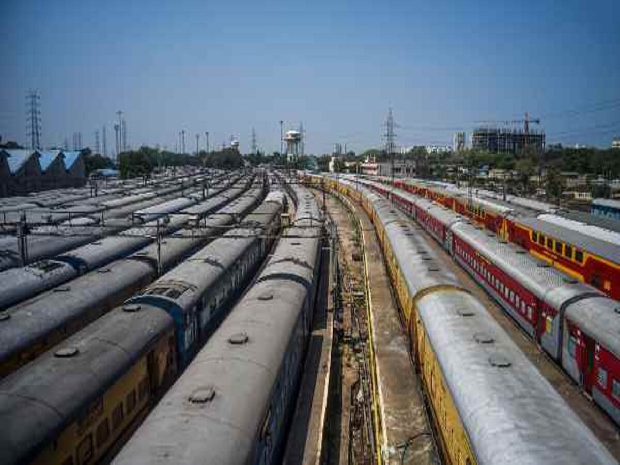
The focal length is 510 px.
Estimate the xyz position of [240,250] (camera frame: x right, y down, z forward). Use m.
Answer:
(-3.81, 1.00, 28.02)

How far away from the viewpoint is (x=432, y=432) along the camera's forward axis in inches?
579

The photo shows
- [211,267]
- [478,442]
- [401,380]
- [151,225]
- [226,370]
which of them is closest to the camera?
[478,442]

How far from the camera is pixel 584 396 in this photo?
16594 mm

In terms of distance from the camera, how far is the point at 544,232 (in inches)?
1138

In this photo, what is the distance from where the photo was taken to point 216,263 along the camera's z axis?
23672 millimetres

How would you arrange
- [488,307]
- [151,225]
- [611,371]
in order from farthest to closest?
[151,225] > [488,307] > [611,371]

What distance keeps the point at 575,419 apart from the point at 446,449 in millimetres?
3861

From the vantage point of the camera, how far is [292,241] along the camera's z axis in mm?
29703

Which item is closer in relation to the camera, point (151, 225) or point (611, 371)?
point (611, 371)

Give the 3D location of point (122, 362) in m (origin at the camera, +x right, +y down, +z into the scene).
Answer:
(-4.93, 3.43, 13.45)

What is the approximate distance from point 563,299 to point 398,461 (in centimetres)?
839

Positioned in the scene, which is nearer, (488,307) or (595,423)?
(595,423)

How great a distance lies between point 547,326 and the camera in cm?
1878

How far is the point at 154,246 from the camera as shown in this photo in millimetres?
27594

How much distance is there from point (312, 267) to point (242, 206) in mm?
27632

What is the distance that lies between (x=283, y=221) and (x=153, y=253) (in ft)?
98.3

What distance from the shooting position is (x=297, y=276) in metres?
21.4

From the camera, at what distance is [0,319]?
15297mm

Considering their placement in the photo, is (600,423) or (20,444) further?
(600,423)

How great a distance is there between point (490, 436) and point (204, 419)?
5.22m

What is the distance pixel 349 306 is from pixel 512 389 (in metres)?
18.5

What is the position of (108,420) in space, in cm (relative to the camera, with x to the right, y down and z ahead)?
(-498, 465, 1264)
